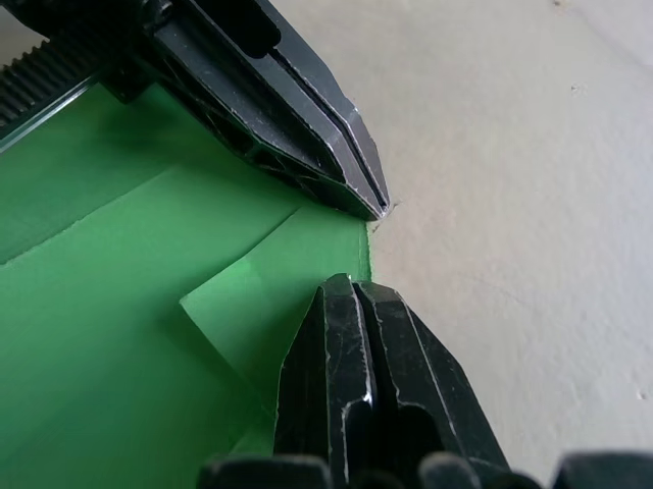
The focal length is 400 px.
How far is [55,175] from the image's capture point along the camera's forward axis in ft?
0.36

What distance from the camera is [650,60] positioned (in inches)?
6.46

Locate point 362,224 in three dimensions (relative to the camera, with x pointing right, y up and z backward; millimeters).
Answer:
(10, 5, -116)

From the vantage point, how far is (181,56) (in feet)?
0.30

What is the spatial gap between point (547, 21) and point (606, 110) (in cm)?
5.0

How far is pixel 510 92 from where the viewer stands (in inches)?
5.81

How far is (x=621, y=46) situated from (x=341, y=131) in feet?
0.48

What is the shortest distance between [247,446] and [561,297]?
9.3cm

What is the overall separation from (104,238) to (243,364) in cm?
5.0

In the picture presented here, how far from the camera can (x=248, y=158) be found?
10.6 centimetres

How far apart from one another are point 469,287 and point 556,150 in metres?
0.07

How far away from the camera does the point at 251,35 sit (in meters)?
0.10

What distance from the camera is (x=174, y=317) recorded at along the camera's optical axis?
3.82 inches

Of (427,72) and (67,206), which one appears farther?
(427,72)

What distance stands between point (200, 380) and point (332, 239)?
4.9cm

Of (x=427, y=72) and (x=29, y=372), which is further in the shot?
(x=427, y=72)

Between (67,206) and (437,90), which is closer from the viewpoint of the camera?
(67,206)

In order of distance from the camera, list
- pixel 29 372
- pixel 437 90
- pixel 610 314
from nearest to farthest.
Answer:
1. pixel 29 372
2. pixel 610 314
3. pixel 437 90

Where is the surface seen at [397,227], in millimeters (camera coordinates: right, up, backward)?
(21, 4, -117)

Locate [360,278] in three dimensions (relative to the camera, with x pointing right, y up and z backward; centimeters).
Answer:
(0.9, -1.0, -10.9)

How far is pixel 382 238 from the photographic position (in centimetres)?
11.5

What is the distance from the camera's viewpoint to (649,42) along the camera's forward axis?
16.8 cm

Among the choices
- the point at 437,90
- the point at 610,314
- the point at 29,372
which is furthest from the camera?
the point at 437,90
